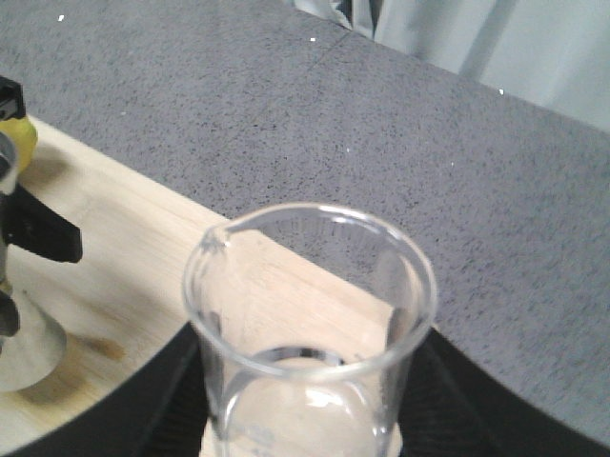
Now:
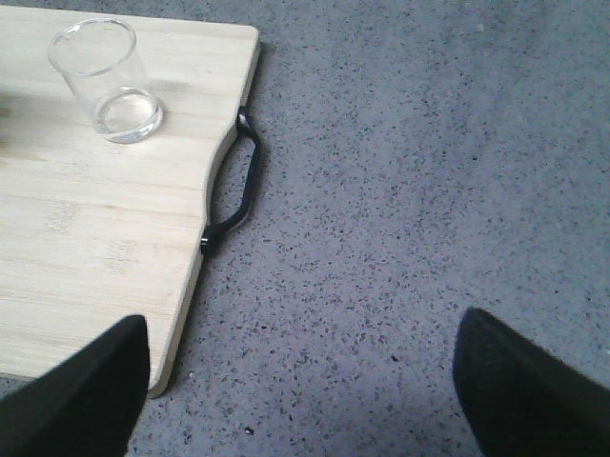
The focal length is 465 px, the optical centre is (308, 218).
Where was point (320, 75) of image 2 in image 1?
hidden
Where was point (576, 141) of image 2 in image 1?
out of view
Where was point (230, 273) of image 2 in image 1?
out of view
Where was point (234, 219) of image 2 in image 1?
out of view
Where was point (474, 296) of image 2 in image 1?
out of view
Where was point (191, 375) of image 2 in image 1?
out of view
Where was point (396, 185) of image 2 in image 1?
out of view
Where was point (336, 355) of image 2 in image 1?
out of view
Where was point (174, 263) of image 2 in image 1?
out of view
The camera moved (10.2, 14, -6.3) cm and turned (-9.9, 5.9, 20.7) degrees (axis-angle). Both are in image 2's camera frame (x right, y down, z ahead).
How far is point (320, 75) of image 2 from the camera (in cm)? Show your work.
In image 1: hidden, so can't triangulate
Depth ≈ 36.5 cm
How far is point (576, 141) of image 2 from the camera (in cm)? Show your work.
In image 1: out of view, so can't triangulate
Depth ≈ 32.9 cm
